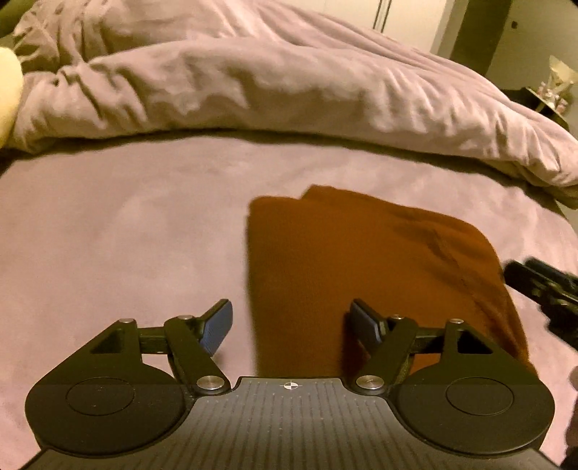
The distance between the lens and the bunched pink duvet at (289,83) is 12.7 inches.
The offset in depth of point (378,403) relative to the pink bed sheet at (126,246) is -8.4 inches.
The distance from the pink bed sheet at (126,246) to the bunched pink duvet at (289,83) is 11.4 inches.
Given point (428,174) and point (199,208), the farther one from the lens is point (428,174).
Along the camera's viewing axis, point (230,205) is 12.1 inches out.
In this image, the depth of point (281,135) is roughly 15.6 inches.
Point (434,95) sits 13.4 inches from the camera.
